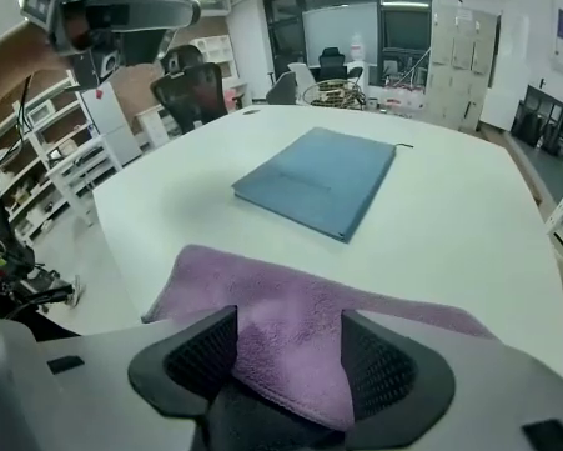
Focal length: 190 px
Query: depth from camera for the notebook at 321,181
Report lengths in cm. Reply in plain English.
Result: Approximately 21 centimeters.
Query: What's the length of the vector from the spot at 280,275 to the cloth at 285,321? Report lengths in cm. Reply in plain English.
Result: Roughly 3 centimeters.
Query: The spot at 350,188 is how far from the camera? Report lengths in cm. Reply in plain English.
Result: The spot at 350,188 sits about 20 centimeters away.
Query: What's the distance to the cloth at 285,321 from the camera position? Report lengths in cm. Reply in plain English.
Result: Approximately 11 centimeters.
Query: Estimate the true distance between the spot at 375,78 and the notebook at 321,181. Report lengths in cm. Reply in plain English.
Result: About 406 centimeters.
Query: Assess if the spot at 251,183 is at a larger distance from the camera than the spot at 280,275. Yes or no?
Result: yes
